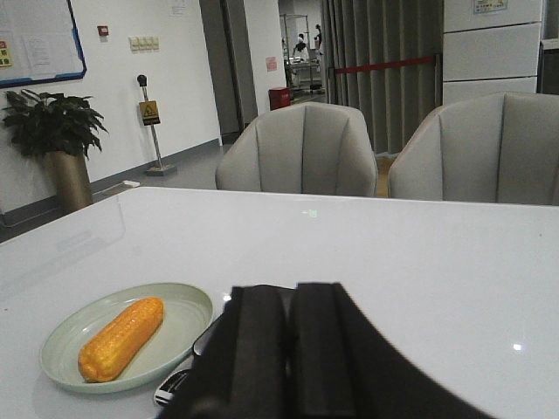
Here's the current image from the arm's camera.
Checking the spot at pixel (532,357) against the spot at pixel (492,289), the farther from the camera turns out to be the spot at pixel (492,289).
The spot at pixel (279,239) sits 77 cm from the camera.
The spot at pixel (252,231) sits 82 cm from the camera.
The front-to-back separation from the spot at pixel (141,369) back to the spot at pixel (461,185) is 62 cm.
Judging by eye, the spot at pixel (311,125) is 127 cm from the camera.
